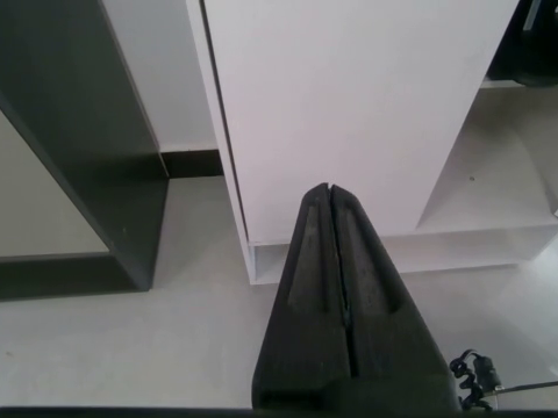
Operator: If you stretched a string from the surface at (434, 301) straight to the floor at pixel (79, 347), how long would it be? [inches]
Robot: 21 inches
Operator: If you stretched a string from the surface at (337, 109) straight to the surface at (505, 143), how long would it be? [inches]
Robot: 15 inches
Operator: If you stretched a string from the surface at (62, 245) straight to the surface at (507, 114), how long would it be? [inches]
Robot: 27 inches
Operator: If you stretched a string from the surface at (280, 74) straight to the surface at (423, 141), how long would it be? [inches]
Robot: 7 inches
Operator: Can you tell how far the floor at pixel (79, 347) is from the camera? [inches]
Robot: 22 inches
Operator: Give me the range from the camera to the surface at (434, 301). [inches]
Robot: 23 inches
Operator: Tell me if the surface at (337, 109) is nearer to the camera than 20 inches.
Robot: yep
